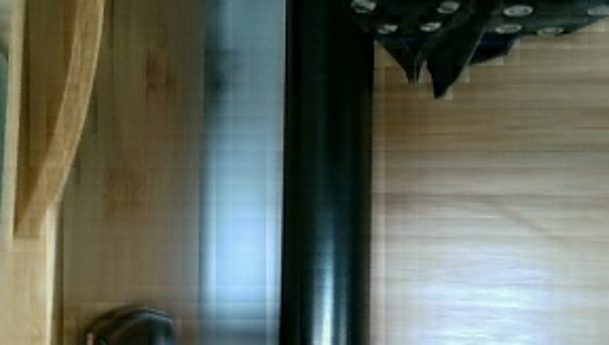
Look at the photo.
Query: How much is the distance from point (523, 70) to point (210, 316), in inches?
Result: around 5.3 in
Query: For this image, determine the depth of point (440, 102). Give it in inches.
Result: around 8.8 in
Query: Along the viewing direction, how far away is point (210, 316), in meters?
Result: around 0.224 m
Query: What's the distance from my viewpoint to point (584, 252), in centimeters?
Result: around 21.1 cm
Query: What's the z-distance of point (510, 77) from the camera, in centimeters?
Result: around 22.1 cm
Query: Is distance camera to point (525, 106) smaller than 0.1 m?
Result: no
